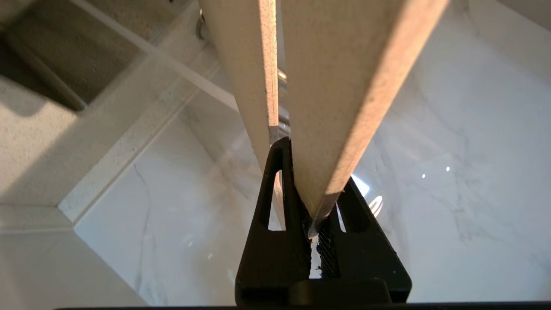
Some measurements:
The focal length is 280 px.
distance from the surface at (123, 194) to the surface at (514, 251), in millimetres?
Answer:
664 mm
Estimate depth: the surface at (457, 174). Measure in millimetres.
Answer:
475 mm
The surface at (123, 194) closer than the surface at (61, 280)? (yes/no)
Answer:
no
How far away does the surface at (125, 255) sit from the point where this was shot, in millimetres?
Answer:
465 mm
